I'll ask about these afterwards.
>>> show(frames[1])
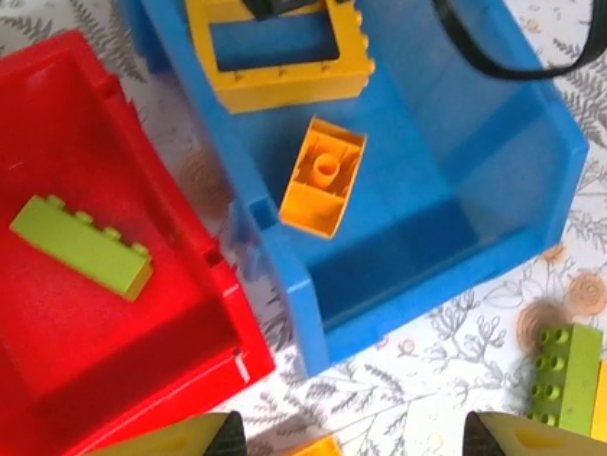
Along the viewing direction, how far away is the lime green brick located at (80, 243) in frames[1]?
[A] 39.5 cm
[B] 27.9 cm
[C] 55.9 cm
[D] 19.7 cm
B

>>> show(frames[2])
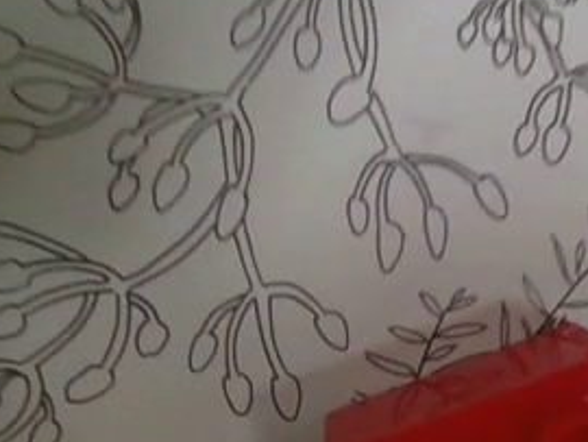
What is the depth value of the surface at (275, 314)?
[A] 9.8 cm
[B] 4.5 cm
A

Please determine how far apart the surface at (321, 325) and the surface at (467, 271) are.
1.8 cm.

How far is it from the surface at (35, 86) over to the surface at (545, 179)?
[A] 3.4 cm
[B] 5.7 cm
B

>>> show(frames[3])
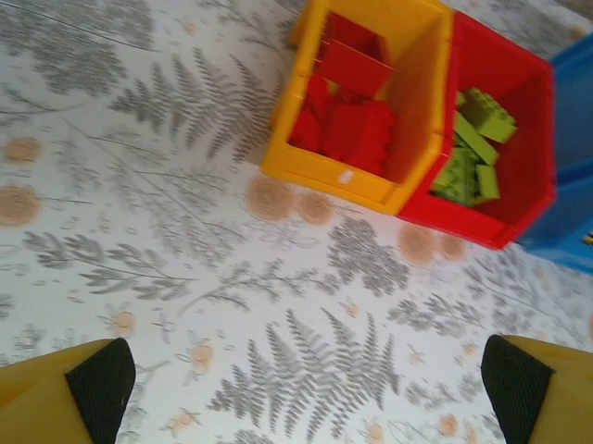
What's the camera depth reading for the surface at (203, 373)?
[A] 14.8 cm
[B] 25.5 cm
B

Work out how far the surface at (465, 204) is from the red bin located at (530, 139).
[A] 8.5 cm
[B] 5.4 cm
A

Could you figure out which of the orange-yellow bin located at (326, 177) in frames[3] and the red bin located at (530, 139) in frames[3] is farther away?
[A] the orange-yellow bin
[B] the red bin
B

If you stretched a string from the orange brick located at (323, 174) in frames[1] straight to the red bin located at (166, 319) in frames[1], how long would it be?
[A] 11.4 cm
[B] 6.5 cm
A

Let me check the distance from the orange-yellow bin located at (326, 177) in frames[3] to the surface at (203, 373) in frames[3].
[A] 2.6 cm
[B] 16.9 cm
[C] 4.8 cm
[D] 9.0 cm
B

